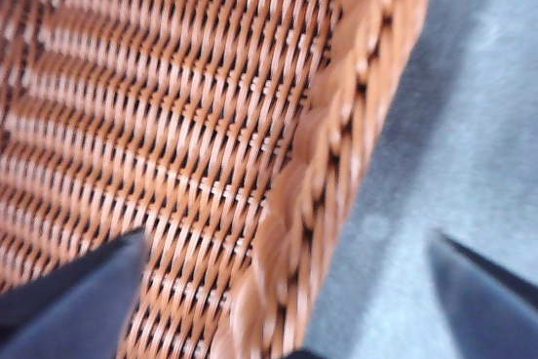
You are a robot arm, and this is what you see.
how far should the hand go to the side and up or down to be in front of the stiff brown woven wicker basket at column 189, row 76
45 millimeters to the left / 35 millimeters up
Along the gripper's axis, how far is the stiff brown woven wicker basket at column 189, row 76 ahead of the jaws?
69 millimeters
